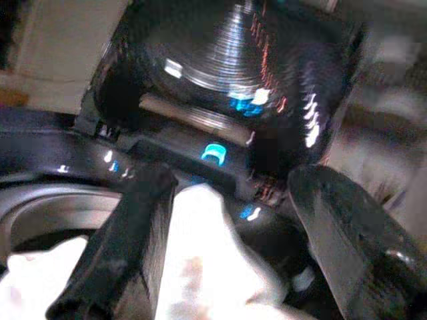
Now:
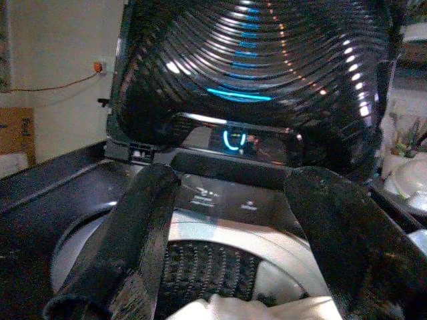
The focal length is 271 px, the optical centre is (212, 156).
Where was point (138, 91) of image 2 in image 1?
[119, 75]
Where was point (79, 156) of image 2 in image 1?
[46, 118]
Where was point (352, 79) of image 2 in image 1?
[306, 103]
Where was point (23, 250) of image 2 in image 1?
out of view
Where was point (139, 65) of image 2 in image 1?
[126, 53]
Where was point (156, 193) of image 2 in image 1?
on the gripper
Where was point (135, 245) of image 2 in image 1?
on the gripper
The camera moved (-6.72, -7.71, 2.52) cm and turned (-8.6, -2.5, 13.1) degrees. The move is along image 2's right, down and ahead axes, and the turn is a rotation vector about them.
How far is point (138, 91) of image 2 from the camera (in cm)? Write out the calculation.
Match in image 1: (119, 75)
Lens distortion: small
With the camera's turn undone = (119, 75) rotated by (8.6, 2.5, -13.1) degrees = (106, 54)
Disparity in y = 54 - 91 = -37 px
Pixels from centre = 54 - 156 = -102 px
Depth = (focal length * move down - pixels from centre * move ahead) / disparity = (271 * (-7.71) - (-102) * 2.52) / (-37) = (-2089.41 - (-257.04)) / (-37) = -1832.37 / (-37) = 49.5 cm
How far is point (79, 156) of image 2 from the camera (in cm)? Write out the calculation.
Match in image 1: (46, 118)
Lens distortion: small
With the camera's turn undone = (46, 118) rotated by (8.6, 2.5, -13.1) degrees = (50, 115)
Disparity in y = 115 - 156 = -41 px
Pixels from centre = 115 - 156 = -41 px
Depth = (focal length * move down - pixels from centre * move ahead) / disparity = (271 * (-7.71) - (-41) * 2.52) / (-41) = (-2089.41 - (-103.32)) / (-41) = -1986.09 / (-41) = 48.4 cm
